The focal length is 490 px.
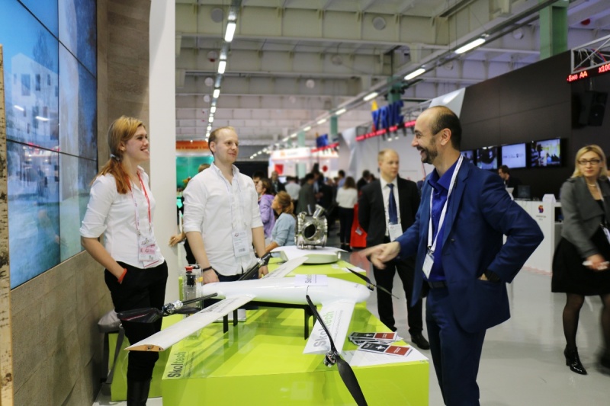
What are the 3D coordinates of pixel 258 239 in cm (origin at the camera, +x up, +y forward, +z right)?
(-22, 294, -28)

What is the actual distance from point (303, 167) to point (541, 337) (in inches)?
818

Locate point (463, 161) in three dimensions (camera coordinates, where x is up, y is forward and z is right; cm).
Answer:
(17, 198, 63)

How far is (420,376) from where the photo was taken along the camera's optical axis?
6.36ft

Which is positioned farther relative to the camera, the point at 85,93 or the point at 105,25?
the point at 105,25

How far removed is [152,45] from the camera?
387 cm

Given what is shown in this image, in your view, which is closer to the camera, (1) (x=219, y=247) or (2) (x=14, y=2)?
(2) (x=14, y=2)

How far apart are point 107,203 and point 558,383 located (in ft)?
9.86

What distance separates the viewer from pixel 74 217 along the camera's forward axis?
118 inches

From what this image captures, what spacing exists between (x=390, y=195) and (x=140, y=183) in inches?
82.0

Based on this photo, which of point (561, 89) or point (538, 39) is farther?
point (538, 39)

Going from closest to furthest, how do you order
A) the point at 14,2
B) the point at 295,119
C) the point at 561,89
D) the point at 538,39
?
the point at 14,2
the point at 561,89
the point at 538,39
the point at 295,119

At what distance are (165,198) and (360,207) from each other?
1.53m

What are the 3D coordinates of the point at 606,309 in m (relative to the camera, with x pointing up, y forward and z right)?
(-0.71, 3.29, 2.01)

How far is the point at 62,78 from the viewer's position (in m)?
2.70

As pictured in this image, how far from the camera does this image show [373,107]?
16922mm

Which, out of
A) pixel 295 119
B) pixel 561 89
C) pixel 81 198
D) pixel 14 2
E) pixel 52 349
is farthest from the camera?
pixel 295 119

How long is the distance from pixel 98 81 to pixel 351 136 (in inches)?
590

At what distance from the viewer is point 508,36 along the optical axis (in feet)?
38.5

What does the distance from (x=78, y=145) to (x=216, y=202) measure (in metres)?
1.10

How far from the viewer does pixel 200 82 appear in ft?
52.8

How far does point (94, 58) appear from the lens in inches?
139

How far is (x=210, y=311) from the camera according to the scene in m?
2.04
